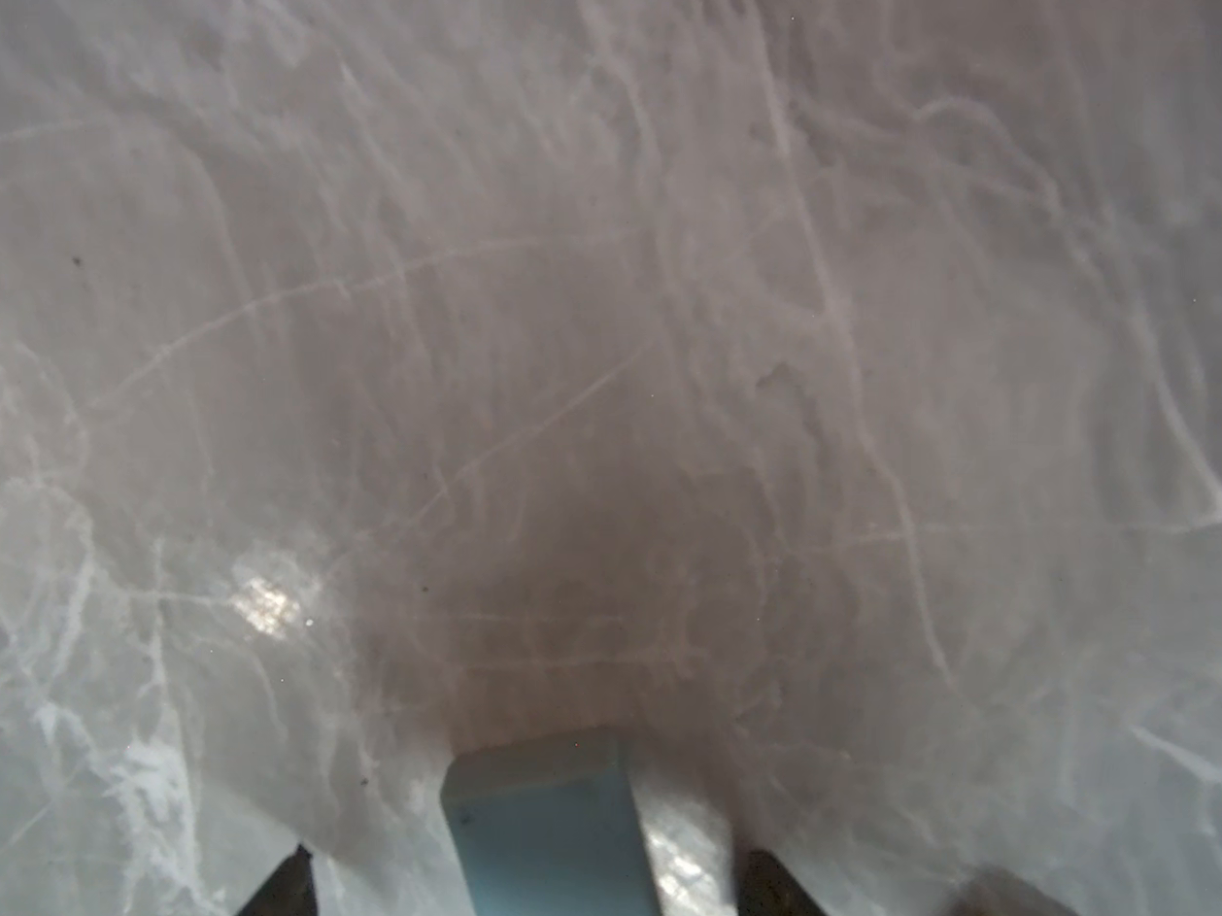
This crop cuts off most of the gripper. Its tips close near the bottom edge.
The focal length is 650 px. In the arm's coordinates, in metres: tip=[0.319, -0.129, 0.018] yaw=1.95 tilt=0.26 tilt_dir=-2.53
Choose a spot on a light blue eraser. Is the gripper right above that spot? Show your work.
Light blue eraser: at (564, 897)
Going straight down, the gripper lands at: (533, 889)
Gap right in the image ≈ 0.005 m
Gap up in the image ≈ 0.004 m
Image right, in the arm's axes = (cos(yaw), sin(yaw)) = (cos(1.95), sin(1.95)) = (-0.370, 0.929)
Image up, in the arm's axes = (-sin(yaw), cos(yaw)) = (-0.929, -0.370)
Move = gap right × image right + gap up × image up = 0.005 × (-0.370, 0.929) + 0.004 × (-0.929, -0.370) = (-0.006, 0.003) m
Target = tip + move = (0.319, -0.129) + (-0.006, 0.003) = (0.313, -0.126) m
Distance to move = √((-0.006)² + 0.003²) = 0.007 m
Lined up (within 0.02 m)? 0.007 < 0.02, so yes
